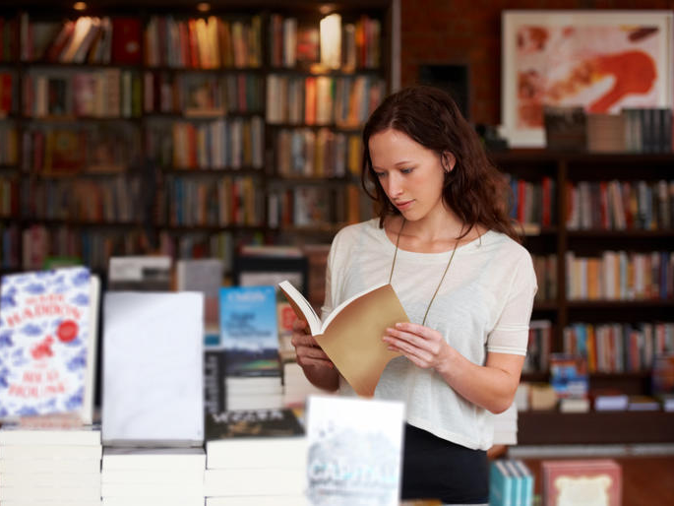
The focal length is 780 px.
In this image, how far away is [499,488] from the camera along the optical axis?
3.94ft

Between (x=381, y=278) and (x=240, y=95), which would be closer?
(x=381, y=278)

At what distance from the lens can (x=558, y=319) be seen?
4.34 m

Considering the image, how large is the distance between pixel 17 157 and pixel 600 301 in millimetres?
3814

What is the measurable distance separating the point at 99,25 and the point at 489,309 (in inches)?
173

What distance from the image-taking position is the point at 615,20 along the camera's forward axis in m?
5.08

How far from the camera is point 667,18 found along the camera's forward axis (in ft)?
16.7

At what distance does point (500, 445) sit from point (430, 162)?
110 centimetres

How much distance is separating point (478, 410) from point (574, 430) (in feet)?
9.54

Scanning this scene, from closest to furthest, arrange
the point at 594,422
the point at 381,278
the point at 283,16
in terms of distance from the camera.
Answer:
the point at 381,278, the point at 594,422, the point at 283,16

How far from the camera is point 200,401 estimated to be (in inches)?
48.4

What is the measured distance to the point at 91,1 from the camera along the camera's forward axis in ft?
16.1

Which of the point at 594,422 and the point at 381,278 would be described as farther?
the point at 594,422

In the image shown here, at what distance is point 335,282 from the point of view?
5.04 ft

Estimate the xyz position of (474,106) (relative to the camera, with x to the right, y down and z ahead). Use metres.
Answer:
(0.91, -0.96, 5.14)

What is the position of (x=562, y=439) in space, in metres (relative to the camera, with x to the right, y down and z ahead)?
(1.18, 0.98, 4.09)

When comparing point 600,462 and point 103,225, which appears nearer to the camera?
point 600,462

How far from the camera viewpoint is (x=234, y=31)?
5013 mm

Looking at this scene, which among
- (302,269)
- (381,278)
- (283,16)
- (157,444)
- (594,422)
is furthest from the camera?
(283,16)

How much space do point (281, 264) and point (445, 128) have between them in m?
1.65

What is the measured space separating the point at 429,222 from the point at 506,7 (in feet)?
13.3

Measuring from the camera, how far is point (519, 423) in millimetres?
4033

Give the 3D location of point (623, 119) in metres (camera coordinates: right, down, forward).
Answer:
(1.57, -0.73, 4.29)
